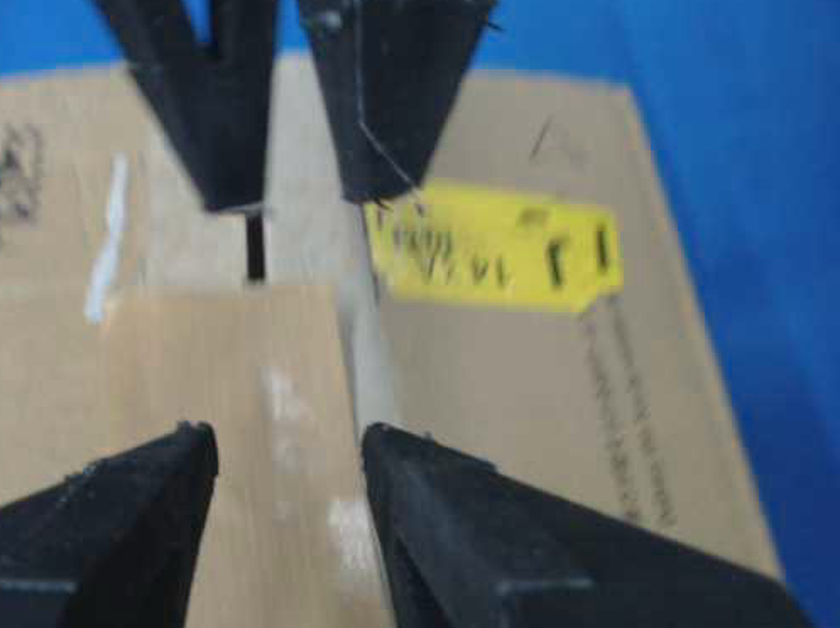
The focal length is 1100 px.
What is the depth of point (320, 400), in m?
0.223
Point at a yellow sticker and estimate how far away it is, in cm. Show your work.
Position in the image: (455, 242)
Edge pixels: (368, 235), (619, 256)
Size in the image = √((619 − 368)² + (256 − 235)²) = 252 px
Real size ≈ 6.1 cm
Distance from the camera = focal length × real size ÷ size in the image = 1100 × 6.1 ÷ 252 = 26.6 cm
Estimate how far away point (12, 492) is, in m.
0.216
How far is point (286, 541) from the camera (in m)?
0.206
